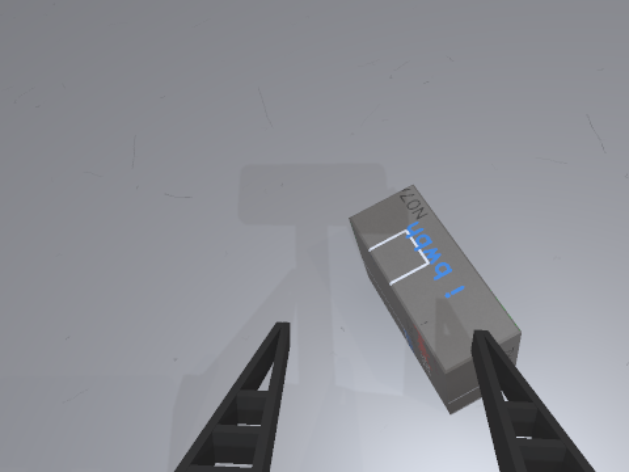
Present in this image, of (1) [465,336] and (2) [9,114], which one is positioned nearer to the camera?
(1) [465,336]

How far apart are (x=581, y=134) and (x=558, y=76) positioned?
0.041 meters

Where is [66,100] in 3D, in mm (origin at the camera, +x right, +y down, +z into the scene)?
(-163, -89, 392)

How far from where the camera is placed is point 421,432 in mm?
233

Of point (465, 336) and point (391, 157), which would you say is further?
point (391, 157)

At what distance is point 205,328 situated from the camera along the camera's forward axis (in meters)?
0.280

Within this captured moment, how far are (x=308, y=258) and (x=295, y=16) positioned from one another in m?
0.182

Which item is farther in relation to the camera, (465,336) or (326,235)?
(326,235)

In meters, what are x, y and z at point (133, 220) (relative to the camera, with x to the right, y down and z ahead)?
(-0.099, -0.008, 0.324)

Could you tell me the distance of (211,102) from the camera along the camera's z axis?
0.359 m

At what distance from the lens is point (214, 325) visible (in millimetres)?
279

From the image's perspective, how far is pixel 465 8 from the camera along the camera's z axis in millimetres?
351

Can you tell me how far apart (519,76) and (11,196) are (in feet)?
0.988

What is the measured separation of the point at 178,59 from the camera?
15.25 inches

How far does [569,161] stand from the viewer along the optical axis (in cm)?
28.0

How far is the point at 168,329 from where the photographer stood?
11.17 inches

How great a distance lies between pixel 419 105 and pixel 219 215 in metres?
0.124
